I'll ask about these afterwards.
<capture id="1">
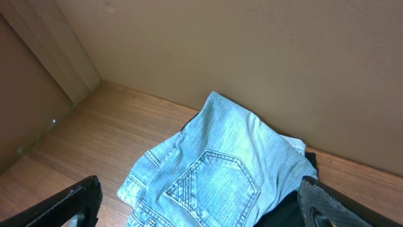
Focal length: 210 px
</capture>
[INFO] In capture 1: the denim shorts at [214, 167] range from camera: 36.5 centimetres
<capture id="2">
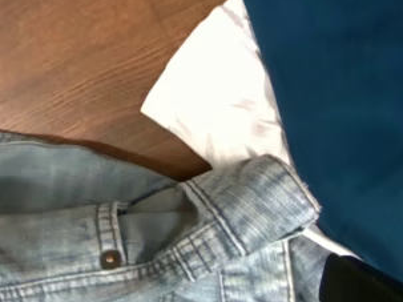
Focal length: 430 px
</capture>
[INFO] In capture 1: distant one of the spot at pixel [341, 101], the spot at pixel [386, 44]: the spot at pixel [341, 101]
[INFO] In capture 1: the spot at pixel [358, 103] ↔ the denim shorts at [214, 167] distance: 24.6 centimetres
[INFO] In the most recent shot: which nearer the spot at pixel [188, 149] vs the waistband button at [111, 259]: the waistband button at [111, 259]
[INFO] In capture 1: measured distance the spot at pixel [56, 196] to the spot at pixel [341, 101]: 36.4 centimetres
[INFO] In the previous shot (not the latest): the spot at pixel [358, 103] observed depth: 30.2 centimetres
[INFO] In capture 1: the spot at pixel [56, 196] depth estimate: 7.1 centimetres
